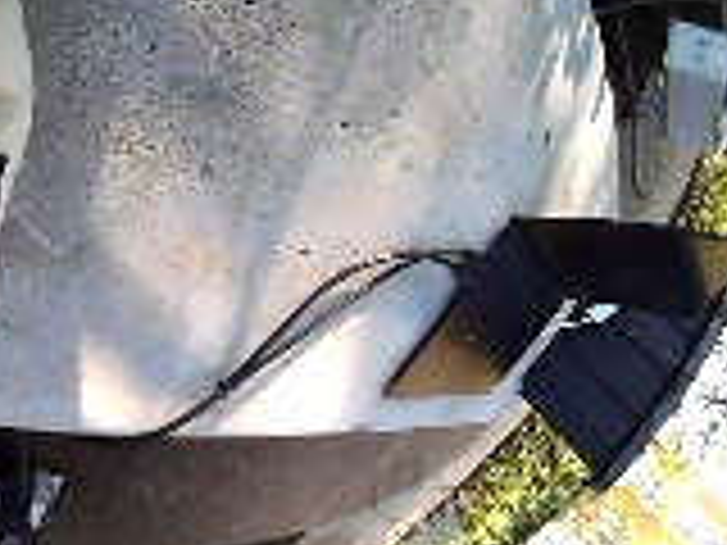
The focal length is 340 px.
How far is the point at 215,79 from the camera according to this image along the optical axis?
5.73 inches

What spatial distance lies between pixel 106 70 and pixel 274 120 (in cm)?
8.6

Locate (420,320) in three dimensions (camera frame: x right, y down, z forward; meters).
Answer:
(0.060, 0.049, 0.355)

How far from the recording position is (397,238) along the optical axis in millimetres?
271

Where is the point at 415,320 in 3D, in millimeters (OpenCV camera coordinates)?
(55, 49, 351)

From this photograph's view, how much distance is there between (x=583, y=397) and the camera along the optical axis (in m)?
0.622

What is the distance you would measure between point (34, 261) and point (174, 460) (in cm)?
105.1

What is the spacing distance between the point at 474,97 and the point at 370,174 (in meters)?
0.109

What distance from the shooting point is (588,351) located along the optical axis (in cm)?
65.6

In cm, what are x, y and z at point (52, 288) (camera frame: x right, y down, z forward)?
(-16.2, 0.1, 13.7)

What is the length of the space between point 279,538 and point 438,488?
2.029 m

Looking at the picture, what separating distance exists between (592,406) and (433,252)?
1.942ft

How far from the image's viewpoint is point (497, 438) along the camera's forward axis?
3.356 metres

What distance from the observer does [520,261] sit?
0.391 meters

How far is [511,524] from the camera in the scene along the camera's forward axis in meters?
3.384

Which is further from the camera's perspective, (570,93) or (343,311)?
(570,93)

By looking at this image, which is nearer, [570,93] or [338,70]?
[338,70]

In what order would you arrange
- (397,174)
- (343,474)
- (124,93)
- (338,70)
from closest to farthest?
(124,93) < (338,70) < (397,174) < (343,474)

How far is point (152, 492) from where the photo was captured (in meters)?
0.871

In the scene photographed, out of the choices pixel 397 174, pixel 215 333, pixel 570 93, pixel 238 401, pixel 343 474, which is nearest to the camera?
pixel 215 333

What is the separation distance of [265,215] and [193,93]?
3.11 inches

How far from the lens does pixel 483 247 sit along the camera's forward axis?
35.3 cm

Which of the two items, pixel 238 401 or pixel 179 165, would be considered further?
pixel 238 401
